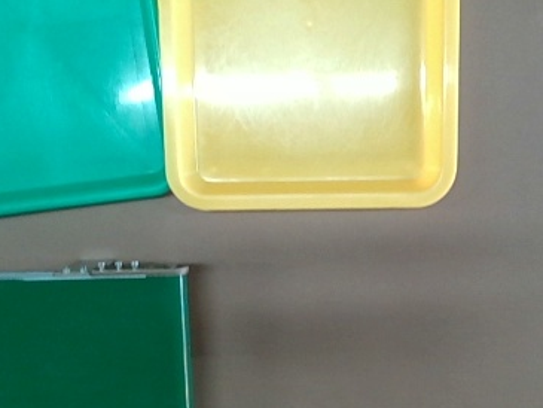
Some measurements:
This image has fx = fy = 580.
Question: Distance from the surface at [287, 332] to the surface at [264, 194]?
1: 3.6cm 2: 28.6cm 3: 14.3cm 4: 7.2cm
Answer: 3

Question: distance from camera to the surface at [314, 207]?
1: 27.1cm 2: 13.8cm 3: 52.9cm
Answer: 3

Question: depth of the surface at [264, 194]
1: 108.0cm 2: 76.1cm 3: 37.7cm 4: 53.6cm
Answer: 4

